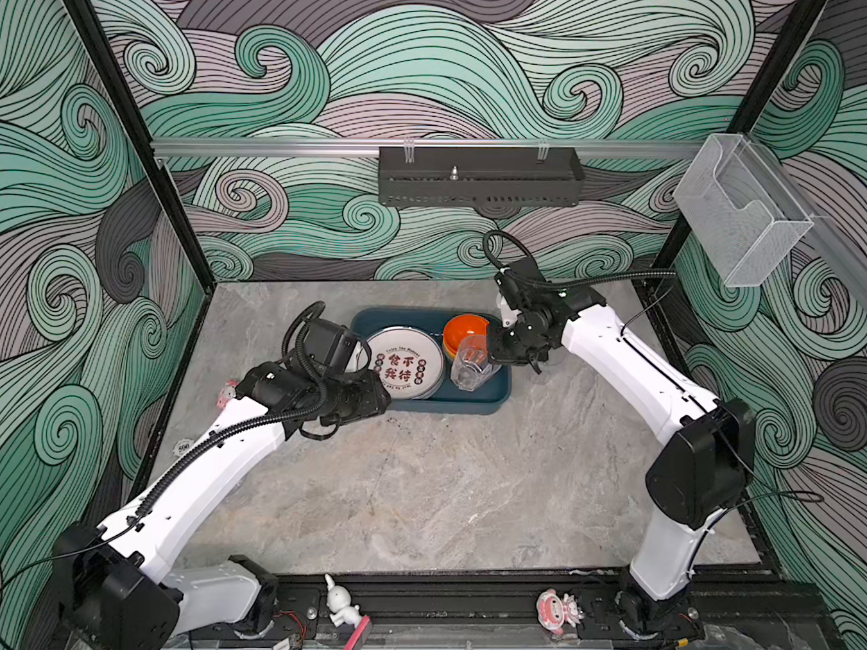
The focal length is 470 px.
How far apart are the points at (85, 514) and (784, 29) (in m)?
1.49
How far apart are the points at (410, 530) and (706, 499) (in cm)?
50.6
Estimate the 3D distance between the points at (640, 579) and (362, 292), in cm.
86.1
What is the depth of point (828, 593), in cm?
76.0
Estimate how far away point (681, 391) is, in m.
0.50
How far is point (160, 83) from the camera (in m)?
0.89
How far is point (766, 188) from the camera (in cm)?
86.1
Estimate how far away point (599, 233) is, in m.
1.18
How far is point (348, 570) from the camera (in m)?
0.80
